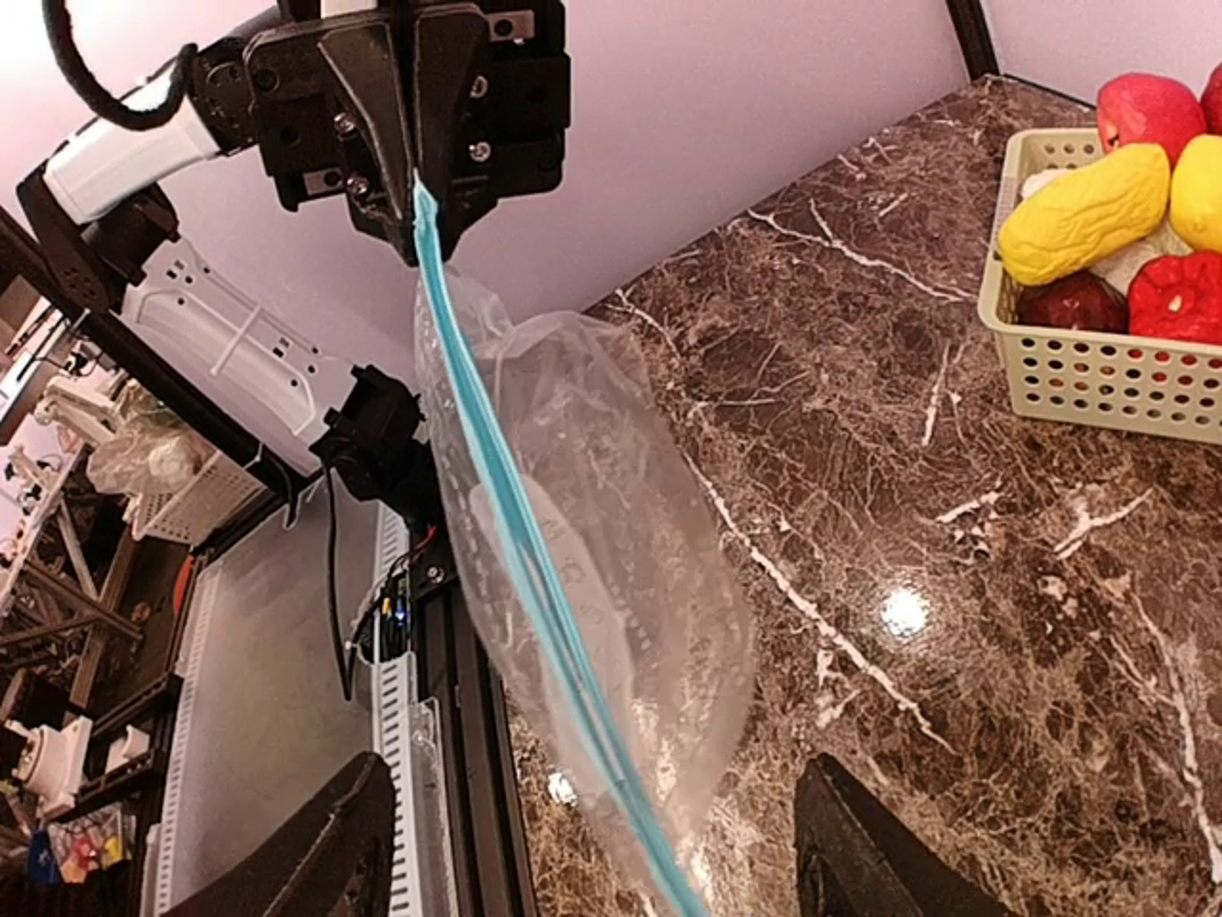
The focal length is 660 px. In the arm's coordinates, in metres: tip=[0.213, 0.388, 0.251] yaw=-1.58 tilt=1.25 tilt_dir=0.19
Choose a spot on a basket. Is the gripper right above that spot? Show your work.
Basket: pixel (1072, 377)
Spot straight below the gripper: (856, 877)
Error right in the image ≈ 0.182 m
Error up in the image ≈ 0.200 m
Image right, in the arm's axes = (cos(yaw), sin(yaw)) = (cos(-1.58), sin(-1.58)) = (-0.009, -1.000)
Image up, in the arm's axes = (-sin(yaw), cos(yaw)) = (1.000, -0.009)
Move = error right * image right + error up * image up = 0.182 * (-0.009, -1.000) + 0.200 * (1.000, -0.009) = (0.198, -0.184) m
Goal = tip + move = (0.213, 0.388) + (0.198, -0.184) = (0.411, 0.204) m
Length of the move = sqrt(0.198^2 + (-0.184)^2) = 0.270 m
Lined up (within 0.02 m)? 0.270 >= 0.02, so no
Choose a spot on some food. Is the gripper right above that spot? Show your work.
Food: pixel (1104, 205)
Spot straight below the gripper: (856, 877)
Error right in the image ≈ 0.232 m
Error up in the image ≈ 0.240 m
Image right, in the arm's axes = (cos(yaw), sin(yaw)) = (cos(-1.58), sin(-1.58)) = (-0.009, -1.000)
Image up, in the arm's axes = (-sin(yaw), cos(yaw)) = (1.000, -0.009)
Move = error right * image right + error up * image up = 0.232 * (-0.009, -1.000) + 0.240 * (1.000, -0.009) = (0.238, -0.234) m
Goal = tip + move = (0.213, 0.388) + (0.238, -0.234) = (0.451, 0.154) m
Length of the move = sqrt(0.238^2 + (-0.234)^2) = 0.334 m
Lined up (within 0.02 m)? 0.334 >= 0.02, so no
